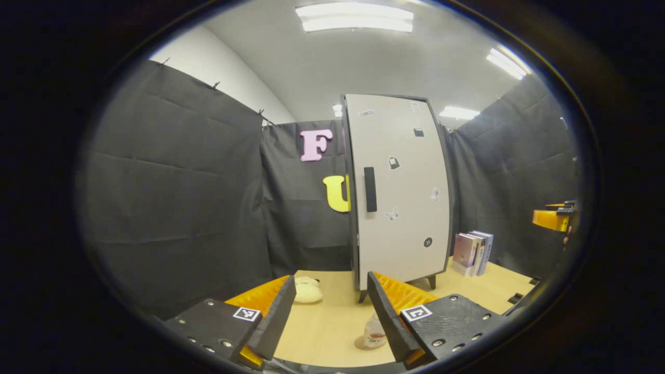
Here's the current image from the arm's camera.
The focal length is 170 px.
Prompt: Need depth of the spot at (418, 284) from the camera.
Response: roughly 0.588 m

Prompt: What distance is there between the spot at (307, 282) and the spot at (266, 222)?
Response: roughly 0.711 m

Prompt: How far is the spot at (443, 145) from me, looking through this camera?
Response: roughly 0.551 m

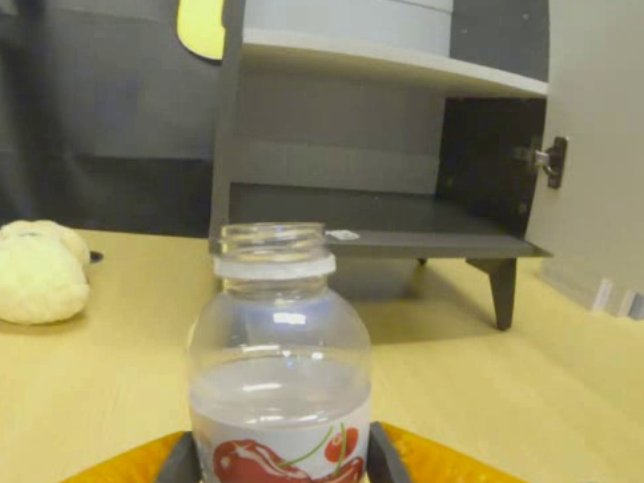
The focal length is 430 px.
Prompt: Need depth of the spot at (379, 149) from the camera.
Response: roughly 0.642 m

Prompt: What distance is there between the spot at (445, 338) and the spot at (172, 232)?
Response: roughly 0.707 m

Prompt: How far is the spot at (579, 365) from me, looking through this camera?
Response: roughly 0.432 m

